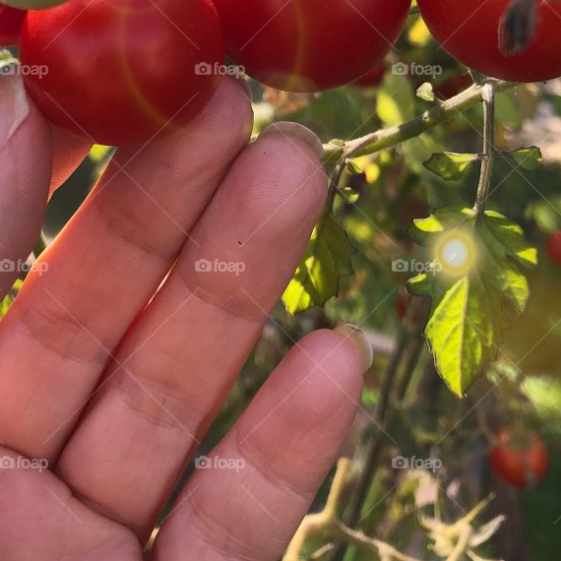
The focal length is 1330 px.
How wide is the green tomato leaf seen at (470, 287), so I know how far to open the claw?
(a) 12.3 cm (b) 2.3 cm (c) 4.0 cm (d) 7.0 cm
b
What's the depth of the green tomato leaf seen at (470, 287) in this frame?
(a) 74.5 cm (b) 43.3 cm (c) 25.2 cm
c
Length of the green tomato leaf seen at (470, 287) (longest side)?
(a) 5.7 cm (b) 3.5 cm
b
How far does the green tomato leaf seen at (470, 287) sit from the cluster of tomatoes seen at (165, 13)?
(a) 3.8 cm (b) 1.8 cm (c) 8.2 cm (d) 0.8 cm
c
